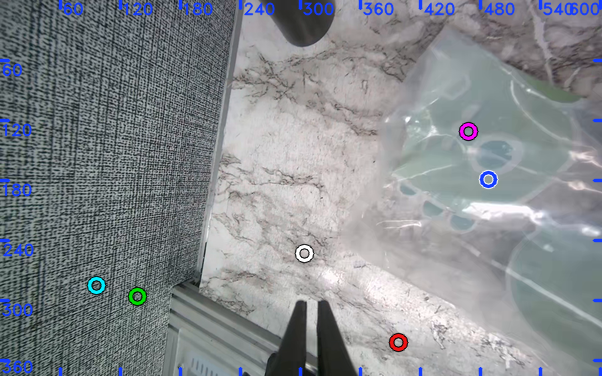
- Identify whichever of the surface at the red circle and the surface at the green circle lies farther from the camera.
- the surface at the green circle
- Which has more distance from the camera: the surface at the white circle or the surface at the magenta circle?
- the surface at the white circle
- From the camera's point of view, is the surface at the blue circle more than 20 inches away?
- no
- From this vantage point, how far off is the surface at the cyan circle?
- about 12.0 inches
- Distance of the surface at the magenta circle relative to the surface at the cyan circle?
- about 20.5 inches
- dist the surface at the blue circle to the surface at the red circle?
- about 8.3 inches
